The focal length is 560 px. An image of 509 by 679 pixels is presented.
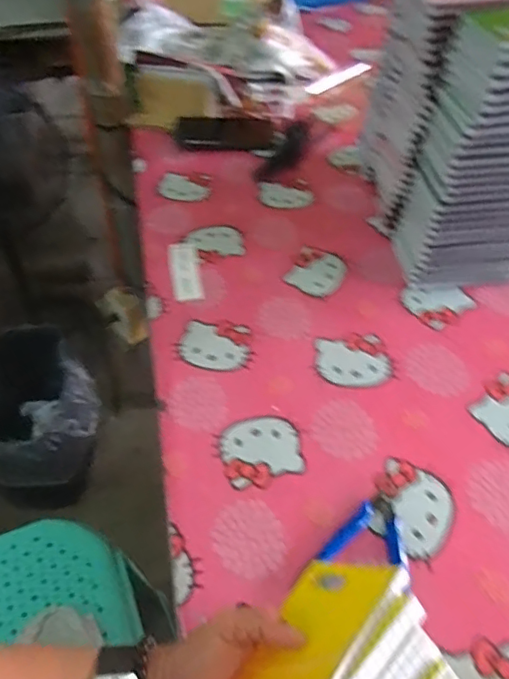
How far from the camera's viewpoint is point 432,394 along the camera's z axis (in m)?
0.597

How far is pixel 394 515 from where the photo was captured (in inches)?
19.86

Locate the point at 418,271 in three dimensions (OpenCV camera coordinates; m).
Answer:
(0.193, -0.081, 0.681)

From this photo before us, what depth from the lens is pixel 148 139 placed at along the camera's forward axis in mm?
943

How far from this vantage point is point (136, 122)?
92.5cm

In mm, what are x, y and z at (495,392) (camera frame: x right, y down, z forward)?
(246, 55, 598)

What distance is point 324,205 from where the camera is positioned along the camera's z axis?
0.810m

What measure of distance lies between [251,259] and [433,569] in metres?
0.421

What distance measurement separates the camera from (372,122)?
0.774m

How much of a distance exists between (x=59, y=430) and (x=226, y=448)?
73.3cm

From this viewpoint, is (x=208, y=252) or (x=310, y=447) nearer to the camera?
(x=310, y=447)

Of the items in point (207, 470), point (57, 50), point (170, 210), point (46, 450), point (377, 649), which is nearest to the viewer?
point (377, 649)

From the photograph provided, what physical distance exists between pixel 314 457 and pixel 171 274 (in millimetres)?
303

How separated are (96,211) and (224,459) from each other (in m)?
1.320

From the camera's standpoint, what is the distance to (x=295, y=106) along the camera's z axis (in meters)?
0.958

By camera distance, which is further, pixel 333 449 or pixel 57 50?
pixel 57 50

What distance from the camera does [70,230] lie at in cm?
177.2

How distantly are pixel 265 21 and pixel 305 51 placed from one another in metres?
0.090

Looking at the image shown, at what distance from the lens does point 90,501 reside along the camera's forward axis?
1.437 m

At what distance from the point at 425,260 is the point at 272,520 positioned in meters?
0.352

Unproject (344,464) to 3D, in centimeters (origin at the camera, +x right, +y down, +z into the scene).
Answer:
(8.3, 11.8, 53.9)

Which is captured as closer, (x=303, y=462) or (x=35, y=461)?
(x=303, y=462)

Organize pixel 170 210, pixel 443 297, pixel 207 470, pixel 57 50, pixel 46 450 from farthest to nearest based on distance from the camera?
1. pixel 57 50
2. pixel 46 450
3. pixel 170 210
4. pixel 443 297
5. pixel 207 470
